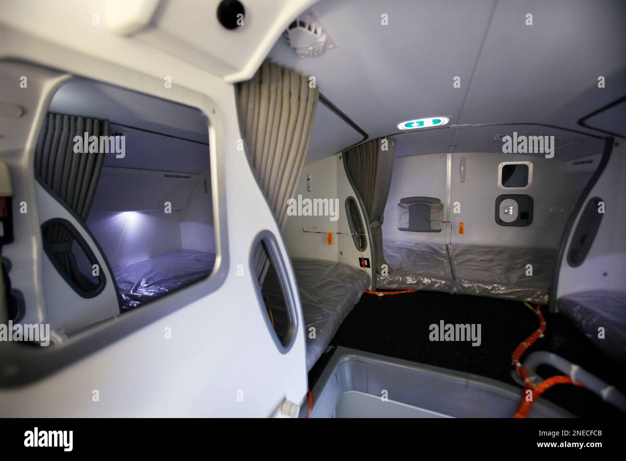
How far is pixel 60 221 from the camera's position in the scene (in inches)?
64.9

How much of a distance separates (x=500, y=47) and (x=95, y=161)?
2.97 metres

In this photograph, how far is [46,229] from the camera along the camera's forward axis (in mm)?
1662

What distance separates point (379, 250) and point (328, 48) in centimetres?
282

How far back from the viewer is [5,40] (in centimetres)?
50

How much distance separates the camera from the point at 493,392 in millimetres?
1637

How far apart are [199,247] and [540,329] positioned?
16.7ft

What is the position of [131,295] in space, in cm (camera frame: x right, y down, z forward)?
(-206, 73, 265)

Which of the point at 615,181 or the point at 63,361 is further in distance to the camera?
the point at 615,181

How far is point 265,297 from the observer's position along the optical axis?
272cm

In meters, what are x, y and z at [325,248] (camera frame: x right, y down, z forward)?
(0.20, 0.30, 3.87)

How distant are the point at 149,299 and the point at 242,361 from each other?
2.11 m

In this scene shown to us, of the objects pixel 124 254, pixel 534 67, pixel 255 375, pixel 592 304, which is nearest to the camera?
pixel 255 375

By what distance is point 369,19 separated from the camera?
1049mm

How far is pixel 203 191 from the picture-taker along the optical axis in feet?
14.5

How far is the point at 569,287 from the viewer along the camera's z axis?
2.56m

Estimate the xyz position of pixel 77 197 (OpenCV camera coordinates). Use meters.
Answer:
(-1.89, -0.27, 1.88)

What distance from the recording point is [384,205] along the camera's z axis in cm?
351

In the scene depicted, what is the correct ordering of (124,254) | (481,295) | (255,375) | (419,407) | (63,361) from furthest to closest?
1. (124,254)
2. (481,295)
3. (419,407)
4. (255,375)
5. (63,361)

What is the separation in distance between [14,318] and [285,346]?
1.09 m

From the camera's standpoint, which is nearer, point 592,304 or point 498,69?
point 498,69

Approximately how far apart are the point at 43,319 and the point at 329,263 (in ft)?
10.6

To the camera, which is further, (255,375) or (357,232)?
(357,232)
